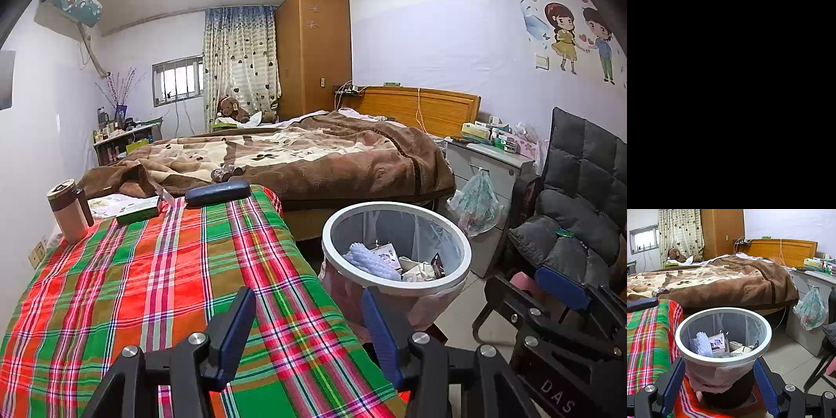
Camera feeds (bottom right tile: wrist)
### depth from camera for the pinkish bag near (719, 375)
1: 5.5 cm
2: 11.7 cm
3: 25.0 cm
3

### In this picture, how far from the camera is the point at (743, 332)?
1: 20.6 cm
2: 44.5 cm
2

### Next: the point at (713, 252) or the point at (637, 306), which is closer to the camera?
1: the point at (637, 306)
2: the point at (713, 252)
1

